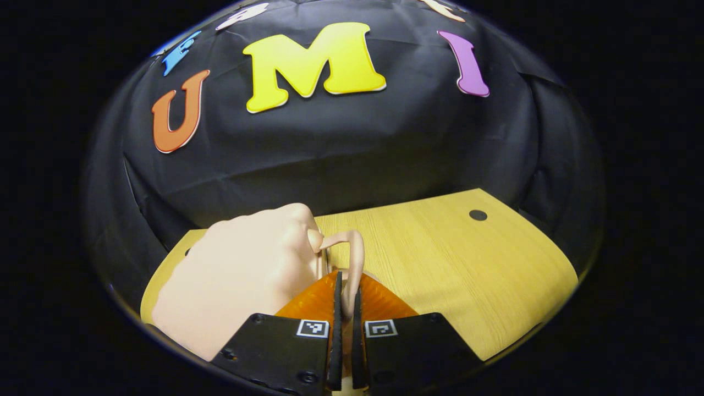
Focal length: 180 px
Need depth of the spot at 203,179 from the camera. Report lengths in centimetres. 37.7
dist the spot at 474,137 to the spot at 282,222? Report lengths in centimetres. 55.4
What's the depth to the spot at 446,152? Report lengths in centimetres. 41.9
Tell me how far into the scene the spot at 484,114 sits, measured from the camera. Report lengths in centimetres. 35.4
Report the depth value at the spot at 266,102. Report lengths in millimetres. 307
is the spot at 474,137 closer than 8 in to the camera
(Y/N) N.
